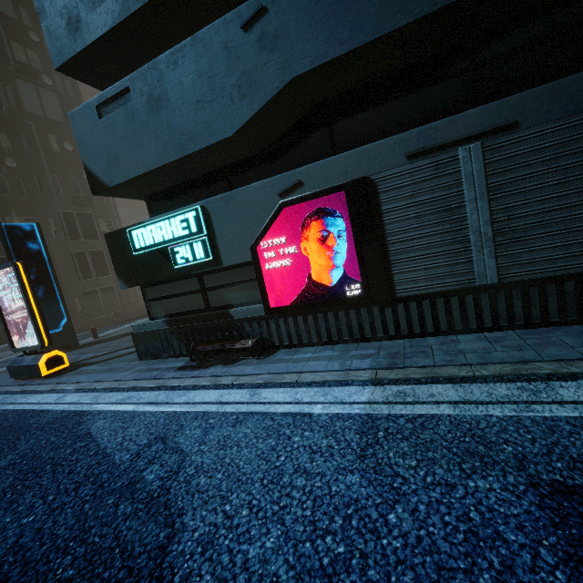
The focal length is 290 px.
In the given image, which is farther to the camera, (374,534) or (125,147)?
(125,147)

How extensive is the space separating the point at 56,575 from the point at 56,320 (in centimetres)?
1291

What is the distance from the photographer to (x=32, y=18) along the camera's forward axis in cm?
2134

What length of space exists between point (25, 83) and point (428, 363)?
30.5 metres

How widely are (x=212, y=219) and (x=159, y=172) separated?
1990mm

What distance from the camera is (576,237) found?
422cm

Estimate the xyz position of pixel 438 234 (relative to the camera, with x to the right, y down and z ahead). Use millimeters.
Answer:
(2441, -945, 4836)

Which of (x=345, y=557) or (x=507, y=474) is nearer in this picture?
(x=345, y=557)

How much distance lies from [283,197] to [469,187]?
3.15 meters

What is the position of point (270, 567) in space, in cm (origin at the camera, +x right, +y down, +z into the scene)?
(-15, 189, 200)

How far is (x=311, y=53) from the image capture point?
16.4ft

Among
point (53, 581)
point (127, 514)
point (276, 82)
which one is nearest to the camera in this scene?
point (53, 581)

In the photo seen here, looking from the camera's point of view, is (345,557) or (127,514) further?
(127,514)

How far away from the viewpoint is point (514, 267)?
4.56 m

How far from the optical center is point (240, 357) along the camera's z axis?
20.4 ft

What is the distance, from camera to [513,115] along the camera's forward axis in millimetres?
4234

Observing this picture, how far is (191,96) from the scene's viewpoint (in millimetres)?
5945

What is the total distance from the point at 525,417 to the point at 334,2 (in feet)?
21.1

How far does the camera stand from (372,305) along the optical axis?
5.46 m

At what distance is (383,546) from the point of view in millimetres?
1972

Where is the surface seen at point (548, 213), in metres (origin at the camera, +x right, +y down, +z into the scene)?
(3.78, -1.14, 4.28)

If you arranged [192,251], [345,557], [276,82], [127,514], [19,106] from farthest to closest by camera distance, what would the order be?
[19,106] > [192,251] > [276,82] > [127,514] > [345,557]

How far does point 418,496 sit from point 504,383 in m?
2.08
